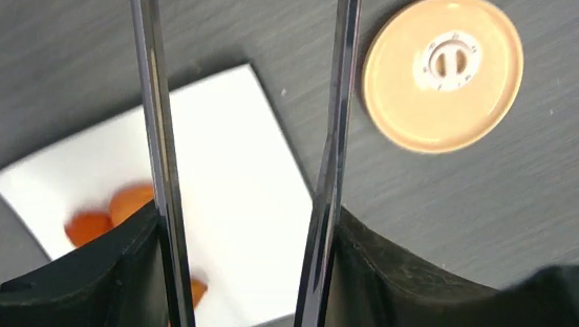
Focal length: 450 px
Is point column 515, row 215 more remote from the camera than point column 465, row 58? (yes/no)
Yes
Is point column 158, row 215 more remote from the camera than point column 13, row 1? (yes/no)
No
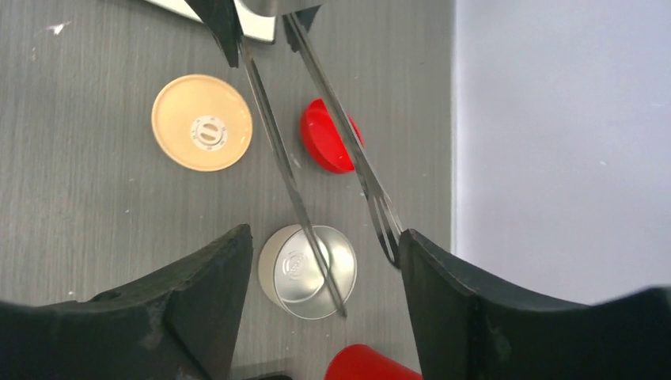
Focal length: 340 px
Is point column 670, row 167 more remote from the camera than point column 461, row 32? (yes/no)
No
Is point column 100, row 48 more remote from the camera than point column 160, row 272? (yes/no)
Yes
